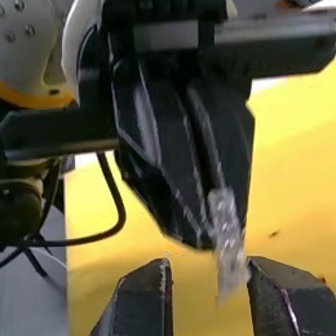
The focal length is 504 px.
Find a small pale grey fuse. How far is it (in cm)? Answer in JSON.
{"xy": [226, 241], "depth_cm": 9.6}
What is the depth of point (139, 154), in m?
0.123
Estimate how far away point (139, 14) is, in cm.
14.1
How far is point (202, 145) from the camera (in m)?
0.120
